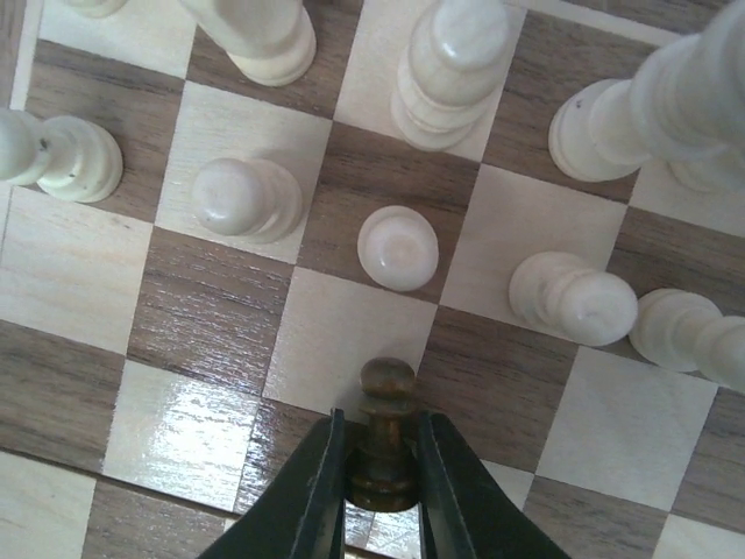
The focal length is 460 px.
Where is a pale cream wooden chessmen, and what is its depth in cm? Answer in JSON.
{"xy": [65, 154], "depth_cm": 7.8}
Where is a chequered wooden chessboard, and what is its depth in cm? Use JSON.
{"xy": [175, 354], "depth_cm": 9.7}
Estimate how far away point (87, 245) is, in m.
0.095
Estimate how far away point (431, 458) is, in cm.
7.3
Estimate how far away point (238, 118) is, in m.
0.091
